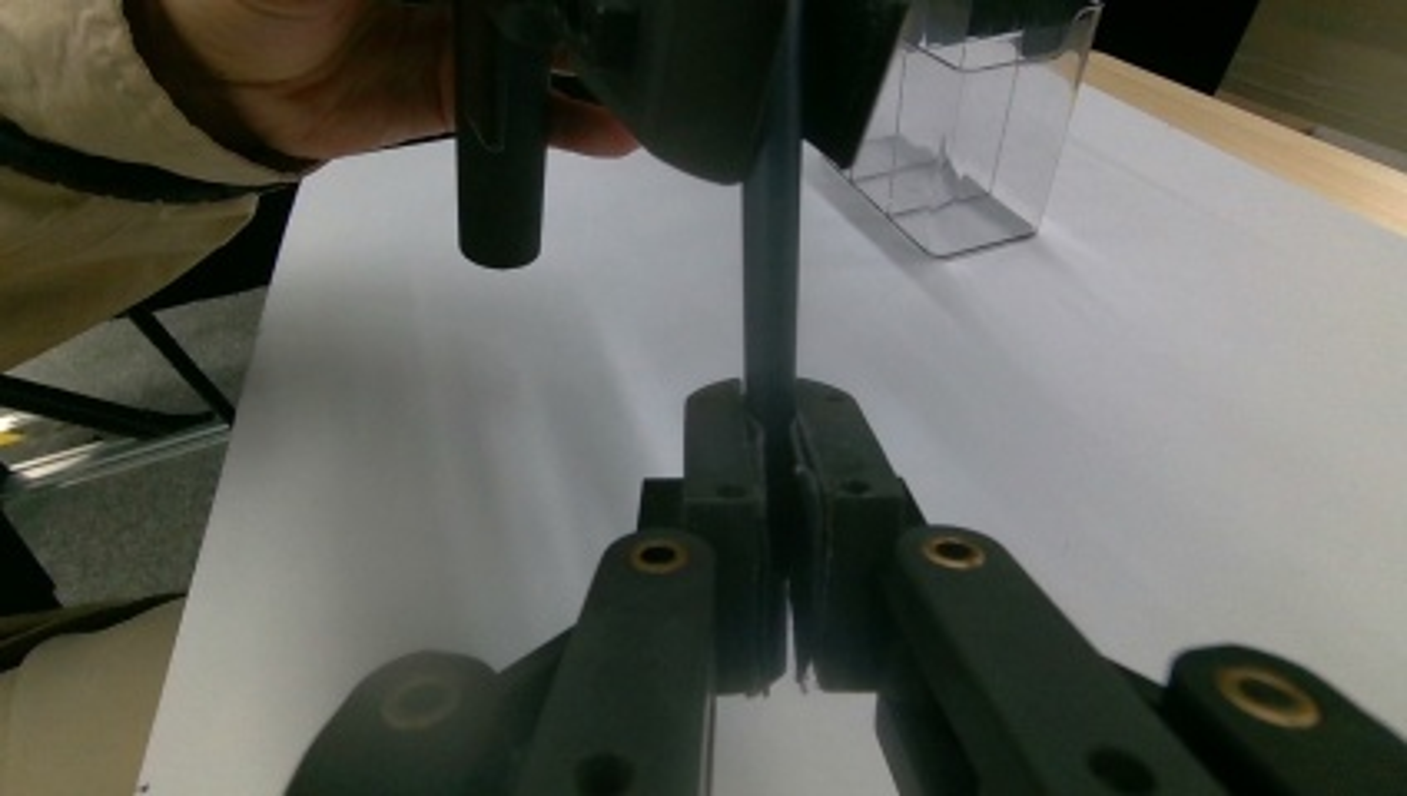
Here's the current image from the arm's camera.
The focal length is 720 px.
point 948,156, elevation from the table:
4.7 centimetres
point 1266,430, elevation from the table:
0.0 centimetres
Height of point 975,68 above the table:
8.2 centimetres
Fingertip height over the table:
10.5 centimetres
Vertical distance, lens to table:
18.7 centimetres
